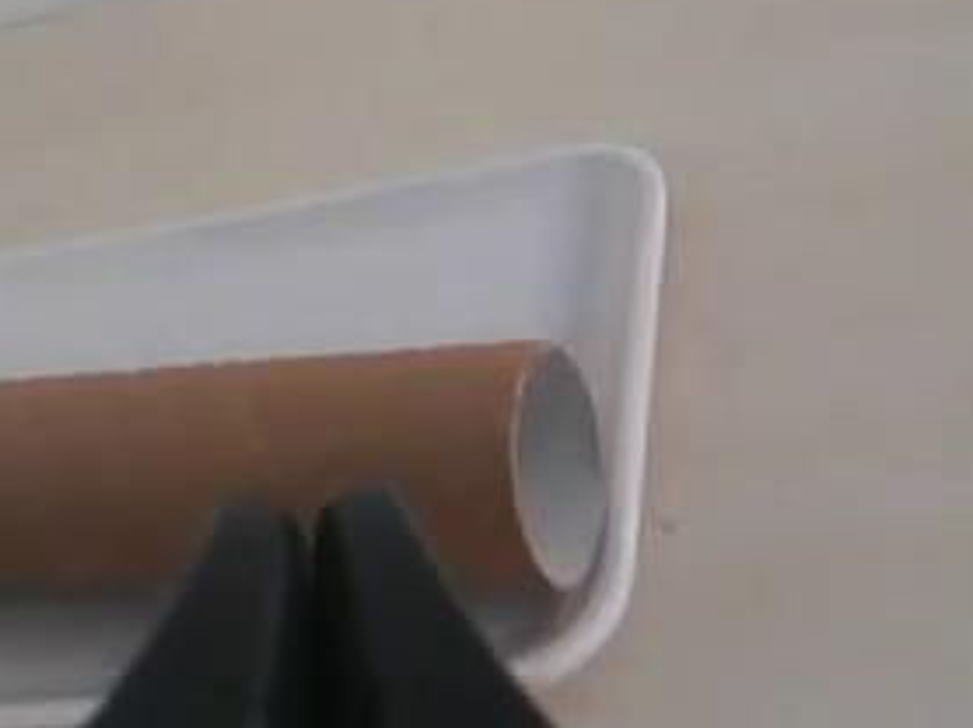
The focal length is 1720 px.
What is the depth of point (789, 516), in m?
0.382
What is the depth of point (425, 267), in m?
0.511
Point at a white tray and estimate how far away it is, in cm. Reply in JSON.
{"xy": [530, 246], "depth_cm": 49.9}
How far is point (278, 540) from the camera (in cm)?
10.6
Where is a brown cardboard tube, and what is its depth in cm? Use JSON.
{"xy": [82, 481], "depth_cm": 40.8}
